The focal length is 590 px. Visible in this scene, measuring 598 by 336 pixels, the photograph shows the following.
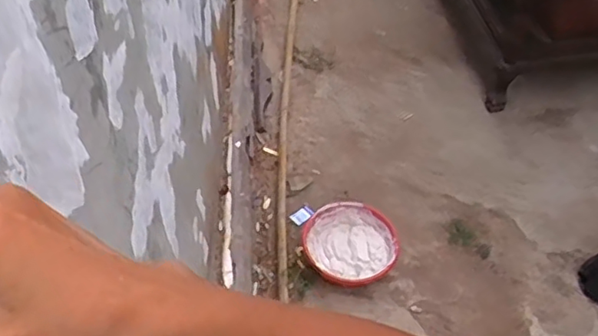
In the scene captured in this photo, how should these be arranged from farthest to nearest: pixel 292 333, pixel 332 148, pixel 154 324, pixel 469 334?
pixel 332 148, pixel 469 334, pixel 292 333, pixel 154 324

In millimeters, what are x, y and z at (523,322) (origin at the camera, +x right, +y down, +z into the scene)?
(591, 407, 1533)

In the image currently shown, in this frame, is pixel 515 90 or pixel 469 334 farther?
pixel 515 90

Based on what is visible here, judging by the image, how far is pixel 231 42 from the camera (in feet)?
7.113

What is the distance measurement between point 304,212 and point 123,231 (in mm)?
973

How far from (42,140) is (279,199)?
1.210 m

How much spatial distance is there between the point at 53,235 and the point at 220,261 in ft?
4.484

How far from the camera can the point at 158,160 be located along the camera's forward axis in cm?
104.1

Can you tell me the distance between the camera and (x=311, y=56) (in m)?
2.212

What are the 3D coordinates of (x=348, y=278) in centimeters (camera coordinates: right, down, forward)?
(13.4, 29.4, 157.8)

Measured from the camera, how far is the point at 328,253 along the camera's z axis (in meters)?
1.655

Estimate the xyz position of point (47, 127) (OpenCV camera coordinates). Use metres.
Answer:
(-0.249, -0.040, 0.596)

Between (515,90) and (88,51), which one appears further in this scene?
(515,90)

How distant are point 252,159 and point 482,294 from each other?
2.617 feet

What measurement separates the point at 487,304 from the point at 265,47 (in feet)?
4.071

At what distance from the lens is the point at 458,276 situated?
161.9cm

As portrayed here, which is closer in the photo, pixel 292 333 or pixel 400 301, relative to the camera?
pixel 292 333

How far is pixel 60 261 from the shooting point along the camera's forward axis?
0.829ft

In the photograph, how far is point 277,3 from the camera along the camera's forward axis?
252.5 cm

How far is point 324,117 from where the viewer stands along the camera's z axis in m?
1.999

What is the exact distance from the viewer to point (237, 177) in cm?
179.6

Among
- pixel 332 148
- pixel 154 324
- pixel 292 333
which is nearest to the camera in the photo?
pixel 154 324

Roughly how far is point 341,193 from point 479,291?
1.584ft
